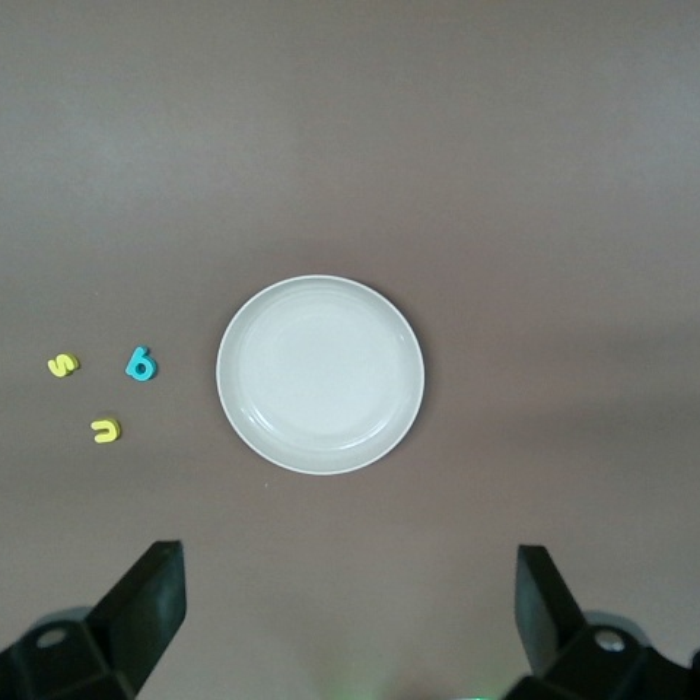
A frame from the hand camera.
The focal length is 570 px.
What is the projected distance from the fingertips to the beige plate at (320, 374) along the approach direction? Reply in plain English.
About 39.9 centimeters.
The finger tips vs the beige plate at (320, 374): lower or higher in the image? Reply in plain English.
The finger tips are lower in the image.
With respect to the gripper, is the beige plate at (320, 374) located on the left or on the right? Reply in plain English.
Going by the photo, left.
